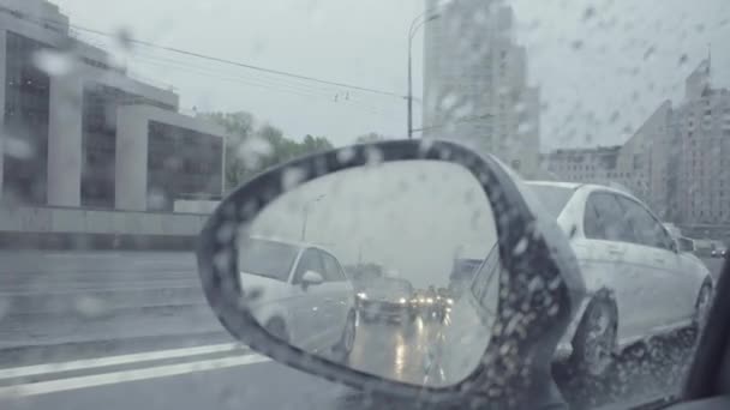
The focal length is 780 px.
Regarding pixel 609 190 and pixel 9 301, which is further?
pixel 9 301

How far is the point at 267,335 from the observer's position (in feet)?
11.4

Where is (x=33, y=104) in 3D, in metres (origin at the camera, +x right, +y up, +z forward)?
(-14.19, 4.29, 33.41)

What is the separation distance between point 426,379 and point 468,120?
476 centimetres

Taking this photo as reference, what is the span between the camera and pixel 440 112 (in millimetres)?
9016

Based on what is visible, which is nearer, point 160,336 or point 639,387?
point 639,387

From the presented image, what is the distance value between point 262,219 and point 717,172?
2.30m

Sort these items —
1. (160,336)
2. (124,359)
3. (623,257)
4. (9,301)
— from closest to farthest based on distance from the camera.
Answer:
(623,257), (124,359), (160,336), (9,301)

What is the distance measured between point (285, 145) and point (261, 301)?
602 centimetres

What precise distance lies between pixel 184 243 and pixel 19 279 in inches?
527

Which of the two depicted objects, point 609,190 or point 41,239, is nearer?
point 609,190

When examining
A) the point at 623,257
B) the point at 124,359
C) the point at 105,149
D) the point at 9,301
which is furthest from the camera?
the point at 105,149

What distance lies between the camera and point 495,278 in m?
2.79

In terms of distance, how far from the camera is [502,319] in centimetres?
263

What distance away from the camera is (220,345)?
8.26 meters

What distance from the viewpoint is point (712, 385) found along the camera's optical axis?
3.34 metres

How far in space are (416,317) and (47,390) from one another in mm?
4135

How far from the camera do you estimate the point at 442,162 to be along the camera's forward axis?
9.96ft

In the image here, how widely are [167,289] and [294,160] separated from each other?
1129cm

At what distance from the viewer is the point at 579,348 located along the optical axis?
11.4 feet

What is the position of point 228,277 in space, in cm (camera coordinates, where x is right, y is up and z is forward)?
(-63, -34, 362)

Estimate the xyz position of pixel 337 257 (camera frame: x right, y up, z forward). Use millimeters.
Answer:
(-104, -202, 3016)

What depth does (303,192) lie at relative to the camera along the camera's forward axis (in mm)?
3484
